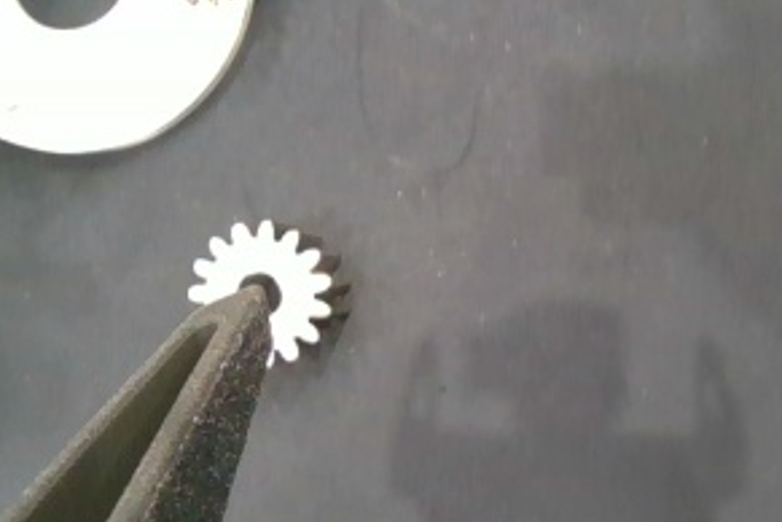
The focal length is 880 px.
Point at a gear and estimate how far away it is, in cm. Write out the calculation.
Location: (275, 259)
Edges: (213, 238), (326, 324)
Span in pixels = sqrt((326 - 213)^2 + (324 - 238)^2) = 142 px
Physical span: about 5.4 cm
Distance from the camera = focal length * physical span / span in pixels = 880 * 5.4 / 142 = 33.5 cm
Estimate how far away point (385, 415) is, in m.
0.333
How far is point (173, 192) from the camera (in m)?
0.331
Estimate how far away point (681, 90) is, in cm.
32.1
